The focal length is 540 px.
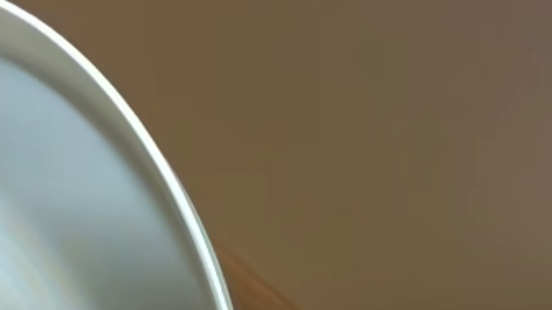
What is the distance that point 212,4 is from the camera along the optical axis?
0.481 meters

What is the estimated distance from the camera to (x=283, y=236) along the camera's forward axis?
61.7 centimetres

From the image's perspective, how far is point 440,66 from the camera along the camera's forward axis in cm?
50.0

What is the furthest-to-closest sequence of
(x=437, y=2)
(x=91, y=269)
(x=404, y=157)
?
(x=404, y=157)
(x=437, y=2)
(x=91, y=269)

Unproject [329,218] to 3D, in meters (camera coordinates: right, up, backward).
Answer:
(0.059, -0.072, -0.600)

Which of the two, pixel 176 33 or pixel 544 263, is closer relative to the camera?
pixel 176 33

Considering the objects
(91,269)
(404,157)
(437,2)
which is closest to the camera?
(91,269)

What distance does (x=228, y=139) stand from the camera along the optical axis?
553mm

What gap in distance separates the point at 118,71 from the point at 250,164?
162 millimetres

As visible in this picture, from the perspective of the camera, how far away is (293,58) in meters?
0.504

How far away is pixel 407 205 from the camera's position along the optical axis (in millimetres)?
585

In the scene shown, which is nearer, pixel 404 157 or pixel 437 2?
pixel 437 2

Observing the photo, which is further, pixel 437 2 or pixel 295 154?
pixel 295 154

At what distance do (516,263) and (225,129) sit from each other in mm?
366

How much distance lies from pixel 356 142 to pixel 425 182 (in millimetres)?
88

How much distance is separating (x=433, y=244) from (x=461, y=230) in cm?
3.5

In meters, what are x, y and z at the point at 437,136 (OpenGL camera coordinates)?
(0.157, 0.017, -0.539)

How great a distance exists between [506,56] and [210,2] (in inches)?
10.41

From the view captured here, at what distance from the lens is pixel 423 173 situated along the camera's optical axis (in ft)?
1.849

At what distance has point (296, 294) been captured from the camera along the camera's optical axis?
0.668 m

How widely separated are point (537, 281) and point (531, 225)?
9.0cm

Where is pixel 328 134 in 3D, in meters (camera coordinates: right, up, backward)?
(0.051, 0.020, -0.544)

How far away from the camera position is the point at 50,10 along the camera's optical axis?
1.606 feet
